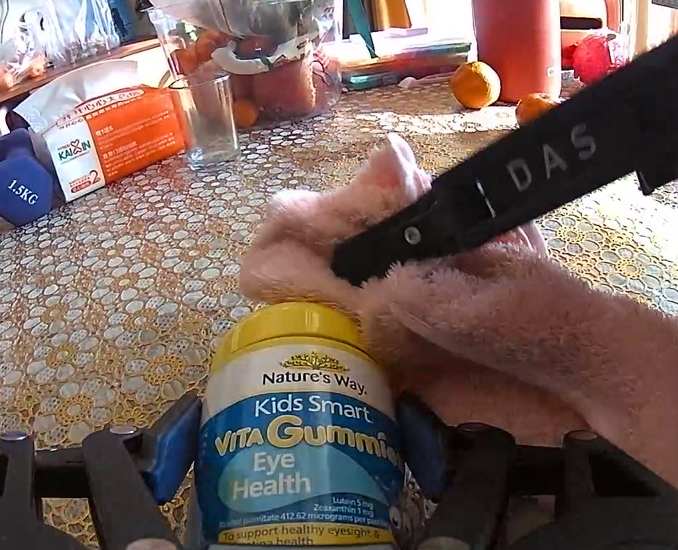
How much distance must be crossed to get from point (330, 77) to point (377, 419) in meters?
0.48

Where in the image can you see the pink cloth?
[491,322]

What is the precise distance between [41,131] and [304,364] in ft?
1.31

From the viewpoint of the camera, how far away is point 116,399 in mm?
209

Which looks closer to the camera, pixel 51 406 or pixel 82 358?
pixel 51 406

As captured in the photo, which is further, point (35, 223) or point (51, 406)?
point (35, 223)

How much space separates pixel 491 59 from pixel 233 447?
0.51 meters

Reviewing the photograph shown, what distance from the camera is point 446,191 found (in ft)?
0.41

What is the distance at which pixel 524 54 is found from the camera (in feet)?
1.54

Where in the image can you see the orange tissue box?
[118,136]

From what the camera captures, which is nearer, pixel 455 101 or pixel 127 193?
pixel 127 193

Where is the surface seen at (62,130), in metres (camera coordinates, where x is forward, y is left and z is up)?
(0.371, 0.237, 0.128)

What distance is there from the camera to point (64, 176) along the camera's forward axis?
380 mm

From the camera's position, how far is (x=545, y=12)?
446mm

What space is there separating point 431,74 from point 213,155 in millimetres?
330

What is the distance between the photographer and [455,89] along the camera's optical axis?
0.49 metres

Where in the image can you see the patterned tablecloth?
[70, 308]

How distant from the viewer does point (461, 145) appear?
1.355 ft

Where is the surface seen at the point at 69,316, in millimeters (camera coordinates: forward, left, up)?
(262, 158, -24)

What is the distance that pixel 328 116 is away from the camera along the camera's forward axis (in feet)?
1.65
